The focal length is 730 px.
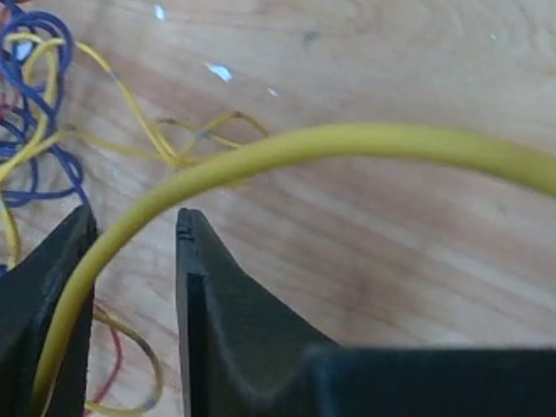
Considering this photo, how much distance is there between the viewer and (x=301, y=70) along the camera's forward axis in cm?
19.5

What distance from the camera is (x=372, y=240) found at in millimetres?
188

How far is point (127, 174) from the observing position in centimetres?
19.9

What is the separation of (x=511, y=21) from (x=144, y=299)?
11.8cm

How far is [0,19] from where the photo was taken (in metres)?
0.208

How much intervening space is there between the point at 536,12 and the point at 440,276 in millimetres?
70

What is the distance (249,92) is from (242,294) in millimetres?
105

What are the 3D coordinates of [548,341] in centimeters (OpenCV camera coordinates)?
(6.0, 3.0, 18.0)

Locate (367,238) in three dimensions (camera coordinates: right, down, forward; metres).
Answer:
(0.021, 0.007, 0.188)

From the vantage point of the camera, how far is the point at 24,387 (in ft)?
0.241

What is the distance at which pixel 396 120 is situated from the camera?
0.622 ft

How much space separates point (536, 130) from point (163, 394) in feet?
0.373

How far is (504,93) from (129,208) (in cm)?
10.1

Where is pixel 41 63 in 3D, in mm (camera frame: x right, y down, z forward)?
(-70, -43, 204)

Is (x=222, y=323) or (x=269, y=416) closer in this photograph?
(x=269, y=416)

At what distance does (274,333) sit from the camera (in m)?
0.088

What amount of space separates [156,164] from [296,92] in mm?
43

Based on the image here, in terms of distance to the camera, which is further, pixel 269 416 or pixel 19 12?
pixel 19 12

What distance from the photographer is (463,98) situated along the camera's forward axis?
0.188 meters

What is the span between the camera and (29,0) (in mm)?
210

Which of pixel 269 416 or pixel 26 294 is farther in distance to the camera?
pixel 26 294

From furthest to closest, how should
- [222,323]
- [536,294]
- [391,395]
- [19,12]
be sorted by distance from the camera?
1. [19,12]
2. [536,294]
3. [222,323]
4. [391,395]

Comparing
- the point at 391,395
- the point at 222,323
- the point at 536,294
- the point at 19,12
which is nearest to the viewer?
the point at 391,395
